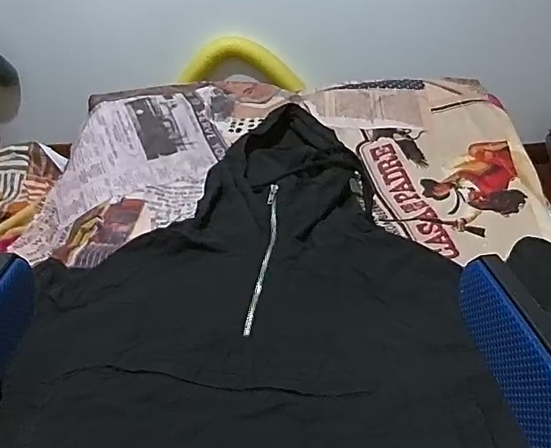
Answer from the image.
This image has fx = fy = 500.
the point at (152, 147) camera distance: 79.4 centimetres
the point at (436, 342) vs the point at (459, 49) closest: the point at (436, 342)
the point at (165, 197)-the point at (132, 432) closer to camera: the point at (132, 432)
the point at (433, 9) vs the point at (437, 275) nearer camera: the point at (437, 275)
